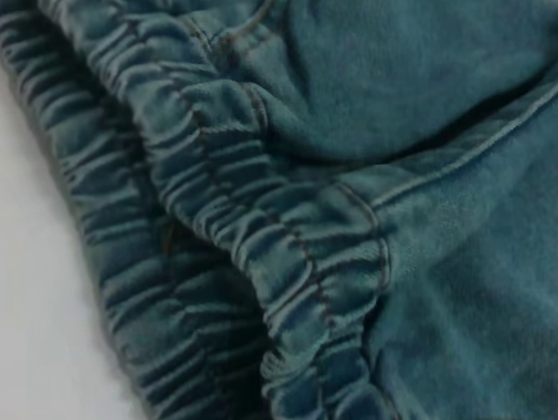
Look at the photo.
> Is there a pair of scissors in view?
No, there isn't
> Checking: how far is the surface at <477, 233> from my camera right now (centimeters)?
28.8 cm
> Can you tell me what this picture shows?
It is a close-up of a blue-green denim garment with a gathered elastic waistband, lying on a pale surface.
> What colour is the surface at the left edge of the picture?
White or light grey
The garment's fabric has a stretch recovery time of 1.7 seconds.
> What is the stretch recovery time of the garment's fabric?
The fabric's stretch recovery time is 1.7 seconds.
